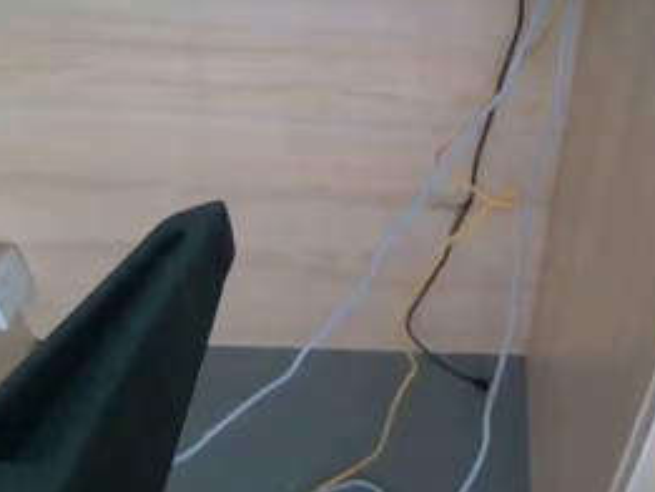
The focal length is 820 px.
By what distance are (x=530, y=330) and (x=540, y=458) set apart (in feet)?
0.734

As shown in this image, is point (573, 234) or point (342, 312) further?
point (342, 312)

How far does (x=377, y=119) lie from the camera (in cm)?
98.7

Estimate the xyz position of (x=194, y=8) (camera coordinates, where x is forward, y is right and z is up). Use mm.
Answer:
(931, -134, 250)

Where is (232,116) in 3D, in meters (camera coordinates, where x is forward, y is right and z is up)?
(1.022, -0.105, 0.150)

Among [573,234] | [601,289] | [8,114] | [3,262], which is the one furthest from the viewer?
[3,262]

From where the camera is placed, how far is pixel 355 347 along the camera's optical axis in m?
1.283

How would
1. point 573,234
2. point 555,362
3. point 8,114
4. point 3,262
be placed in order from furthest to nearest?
1. point 3,262
2. point 8,114
3. point 555,362
4. point 573,234

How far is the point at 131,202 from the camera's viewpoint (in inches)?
45.21

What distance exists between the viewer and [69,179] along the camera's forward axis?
1.136 m

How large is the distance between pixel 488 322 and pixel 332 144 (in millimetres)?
374

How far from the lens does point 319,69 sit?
0.954 m

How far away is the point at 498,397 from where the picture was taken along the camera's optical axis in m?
1.193

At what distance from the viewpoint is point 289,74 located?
0.967 metres

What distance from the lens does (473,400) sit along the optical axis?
3.920ft

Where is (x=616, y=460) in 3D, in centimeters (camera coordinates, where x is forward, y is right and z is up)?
(61.2, 22.3, -16.8)

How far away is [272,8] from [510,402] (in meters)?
0.639

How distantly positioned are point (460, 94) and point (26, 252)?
661 millimetres

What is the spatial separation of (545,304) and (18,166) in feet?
2.239

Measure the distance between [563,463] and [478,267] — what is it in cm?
35.2

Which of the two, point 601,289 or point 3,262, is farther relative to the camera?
point 3,262

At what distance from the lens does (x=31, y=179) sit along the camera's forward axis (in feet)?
3.764

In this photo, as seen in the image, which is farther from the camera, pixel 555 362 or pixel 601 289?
pixel 555 362
